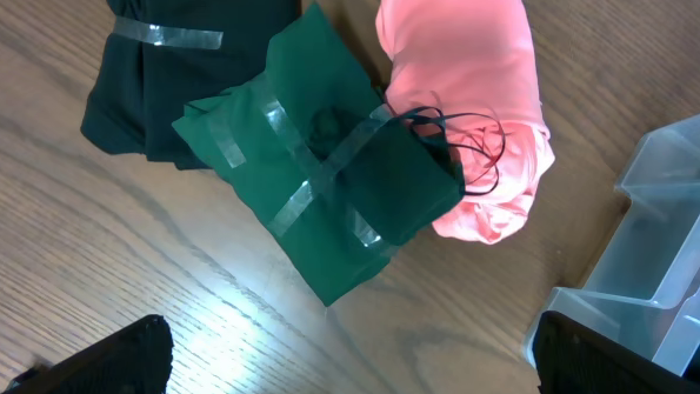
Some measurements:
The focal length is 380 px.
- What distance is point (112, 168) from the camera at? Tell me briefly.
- Looks like 300 millimeters.
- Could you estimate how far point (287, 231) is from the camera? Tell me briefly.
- That's 270 millimeters.
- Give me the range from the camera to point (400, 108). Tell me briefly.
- The camera is 283 millimeters from point (400, 108).
